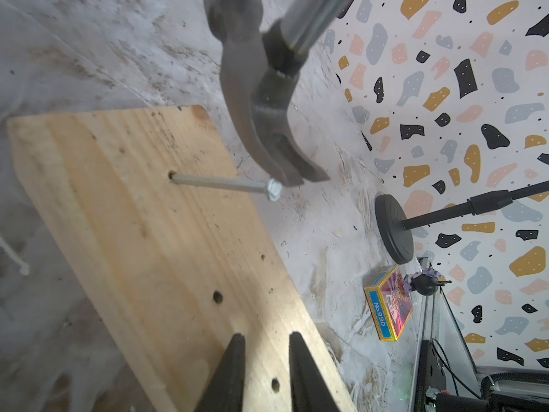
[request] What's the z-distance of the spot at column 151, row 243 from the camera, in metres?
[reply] Close to 0.085 metres.
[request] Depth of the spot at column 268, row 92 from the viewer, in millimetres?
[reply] The spot at column 268, row 92 sits about 71 millimetres away.
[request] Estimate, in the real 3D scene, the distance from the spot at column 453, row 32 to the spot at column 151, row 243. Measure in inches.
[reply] About 22.2 inches apart.
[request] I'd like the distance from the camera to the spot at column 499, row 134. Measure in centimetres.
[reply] It's roughly 42.4 centimetres from the lens.
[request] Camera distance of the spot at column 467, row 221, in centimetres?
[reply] Somewhere near 48.5 centimetres.
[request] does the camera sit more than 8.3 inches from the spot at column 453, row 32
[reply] yes
